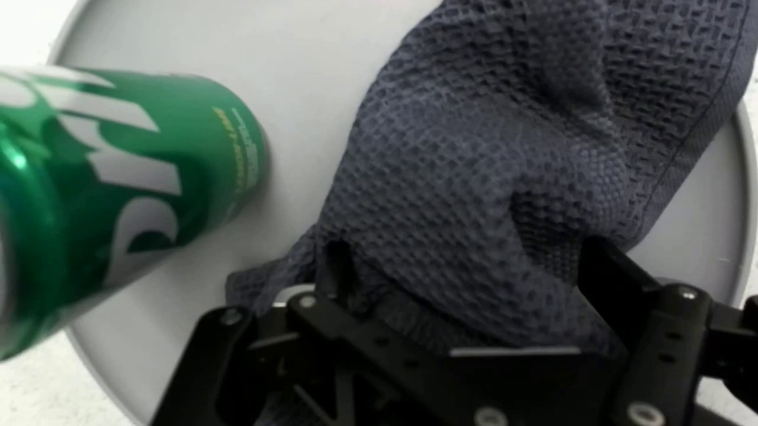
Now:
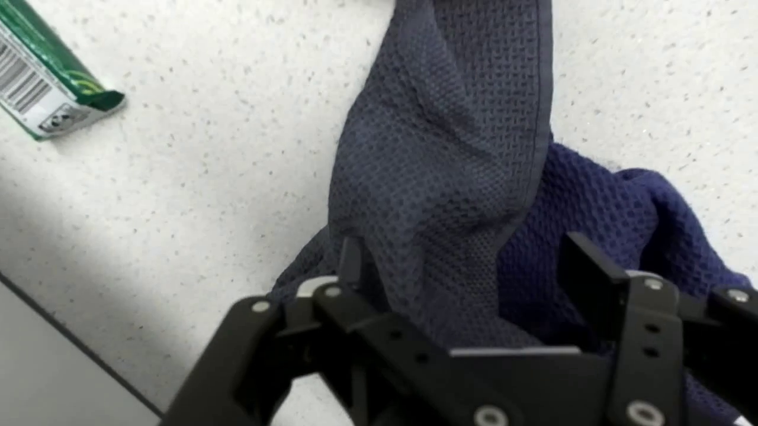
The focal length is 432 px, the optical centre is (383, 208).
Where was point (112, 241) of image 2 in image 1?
out of view
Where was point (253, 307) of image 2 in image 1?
on the gripper
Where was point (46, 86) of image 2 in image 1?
out of view
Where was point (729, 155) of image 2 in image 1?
out of view
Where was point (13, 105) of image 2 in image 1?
out of view
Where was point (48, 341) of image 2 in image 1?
out of view
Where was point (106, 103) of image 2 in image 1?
out of view
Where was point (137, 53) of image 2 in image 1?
out of view
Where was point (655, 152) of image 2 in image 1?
out of view
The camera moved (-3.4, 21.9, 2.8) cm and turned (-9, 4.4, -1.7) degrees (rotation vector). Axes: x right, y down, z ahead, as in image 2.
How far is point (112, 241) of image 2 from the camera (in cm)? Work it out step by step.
Same point in image 1: out of view, so can't triangulate
Depth by eye ≈ 27.6 cm
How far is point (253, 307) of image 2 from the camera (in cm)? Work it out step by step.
Same point in image 1: it moves with the camera, so can't triangulate
Depth by eye ≈ 11.1 cm
